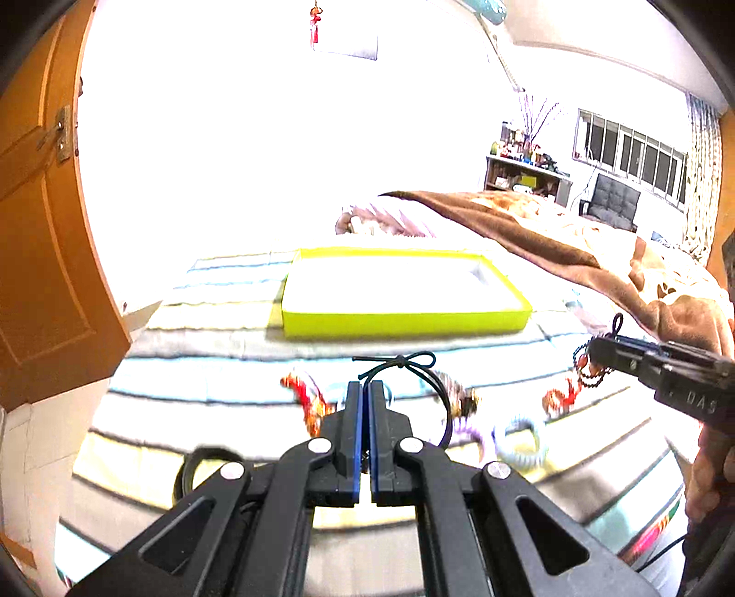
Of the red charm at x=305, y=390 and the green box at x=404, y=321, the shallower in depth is the red charm.
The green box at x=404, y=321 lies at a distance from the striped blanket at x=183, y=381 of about two hundred twenty-one millimetres.
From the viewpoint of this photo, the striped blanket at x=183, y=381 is two hundred twenty millimetres away.
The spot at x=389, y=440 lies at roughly eighty-two millimetres from the camera.
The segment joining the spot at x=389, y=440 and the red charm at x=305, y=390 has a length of one hundred fifty-three millimetres.
